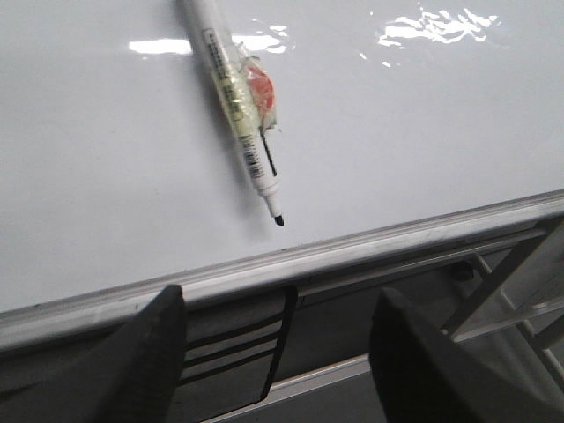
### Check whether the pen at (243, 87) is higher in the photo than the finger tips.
yes

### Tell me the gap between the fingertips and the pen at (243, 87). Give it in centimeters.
14.0

